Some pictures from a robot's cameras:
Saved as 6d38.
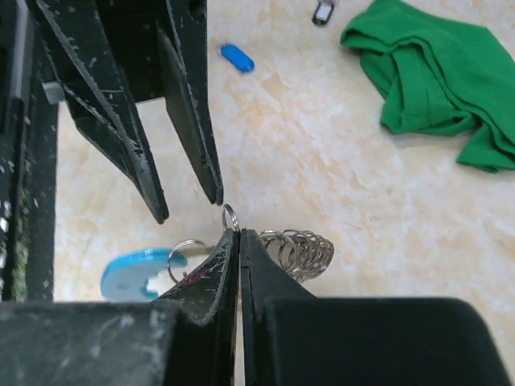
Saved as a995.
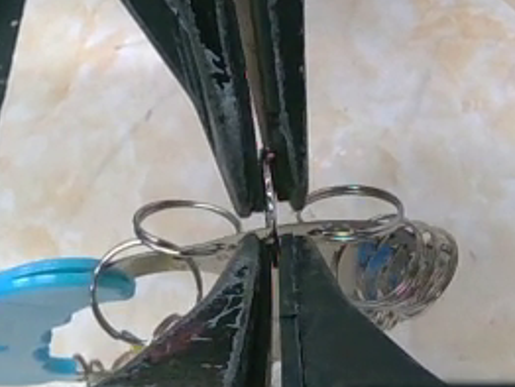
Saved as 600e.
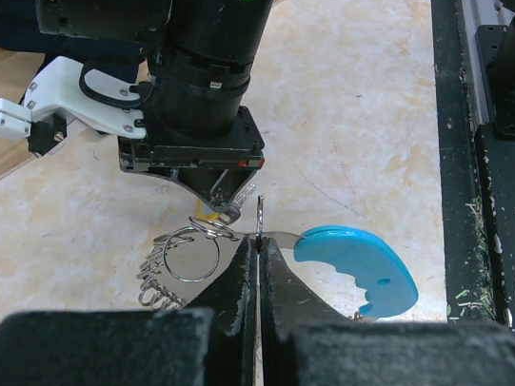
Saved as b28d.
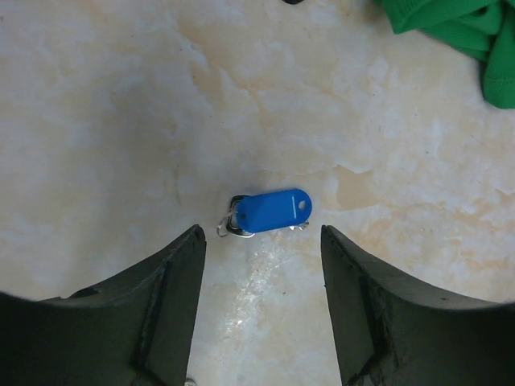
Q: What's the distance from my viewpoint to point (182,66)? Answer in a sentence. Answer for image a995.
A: The distance between the lens and point (182,66) is 6.0 inches.
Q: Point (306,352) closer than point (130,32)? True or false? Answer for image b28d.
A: false
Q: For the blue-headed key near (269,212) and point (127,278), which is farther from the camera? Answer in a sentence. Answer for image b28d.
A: Between the blue-headed key near (269,212) and point (127,278), the object deeper in the scene is the blue-headed key near (269,212).
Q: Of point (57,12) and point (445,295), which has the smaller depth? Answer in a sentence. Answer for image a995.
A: Weighing point (57,12) against point (445,295) for camera distance, the nearer is point (445,295).
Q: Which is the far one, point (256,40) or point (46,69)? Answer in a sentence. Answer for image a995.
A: For point (256,40) versus point (46,69), the deeper object is point (46,69).
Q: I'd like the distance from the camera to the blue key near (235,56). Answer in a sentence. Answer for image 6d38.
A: From the lens, the blue key near (235,56) is about 16.7 inches away.
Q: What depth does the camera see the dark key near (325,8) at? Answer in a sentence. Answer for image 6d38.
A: From the lens, the dark key near (325,8) is about 18.7 inches away.
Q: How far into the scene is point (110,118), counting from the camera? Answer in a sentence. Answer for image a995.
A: The z-distance from the camera to point (110,118) is 14.0 inches.
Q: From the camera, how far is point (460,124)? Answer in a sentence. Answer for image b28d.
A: The distance from the camera to point (460,124) is 9.1 inches.
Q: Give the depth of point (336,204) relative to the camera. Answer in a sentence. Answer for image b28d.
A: Seen from the camera, point (336,204) lies at a depth of 8.1 inches.
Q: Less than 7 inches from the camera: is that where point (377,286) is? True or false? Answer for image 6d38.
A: false
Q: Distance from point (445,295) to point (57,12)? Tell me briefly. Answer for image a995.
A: Straight-line distance, point (57,12) to point (445,295): 9.1 inches.
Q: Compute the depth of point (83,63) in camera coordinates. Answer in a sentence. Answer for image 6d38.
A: The distance between the lens and point (83,63) is 5.0 inches.
